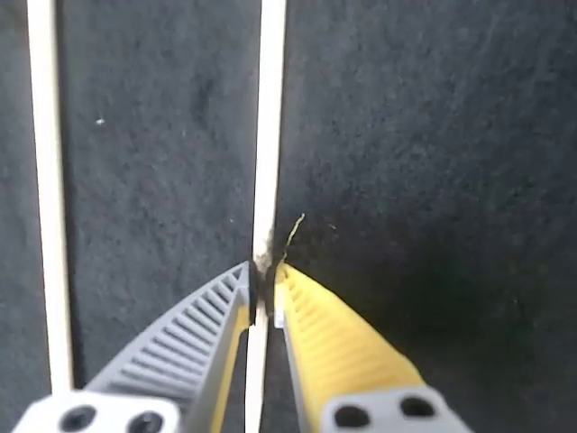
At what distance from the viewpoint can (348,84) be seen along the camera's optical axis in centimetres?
12.8

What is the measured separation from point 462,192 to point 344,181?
0.129ft

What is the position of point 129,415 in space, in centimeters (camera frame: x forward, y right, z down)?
(7.1, -2.6, 3.5)

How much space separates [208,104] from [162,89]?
0.015 metres

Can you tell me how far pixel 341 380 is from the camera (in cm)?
8.5

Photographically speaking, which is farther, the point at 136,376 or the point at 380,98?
the point at 380,98

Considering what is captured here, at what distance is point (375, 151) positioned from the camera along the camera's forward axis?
0.134 m

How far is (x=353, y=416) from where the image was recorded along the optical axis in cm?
7.4

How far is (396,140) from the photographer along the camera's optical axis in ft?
0.435

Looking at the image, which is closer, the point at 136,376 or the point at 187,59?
the point at 136,376

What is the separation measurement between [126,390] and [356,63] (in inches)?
4.20

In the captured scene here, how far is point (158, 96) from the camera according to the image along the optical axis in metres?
0.134

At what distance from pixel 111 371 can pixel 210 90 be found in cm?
8.7

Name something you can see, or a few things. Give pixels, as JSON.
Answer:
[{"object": "pale chopstick", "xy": [270, 134]}]

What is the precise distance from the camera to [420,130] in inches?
5.17

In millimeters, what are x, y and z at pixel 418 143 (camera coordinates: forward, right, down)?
(133, 45, -22)

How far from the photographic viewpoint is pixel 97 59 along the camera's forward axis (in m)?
0.131
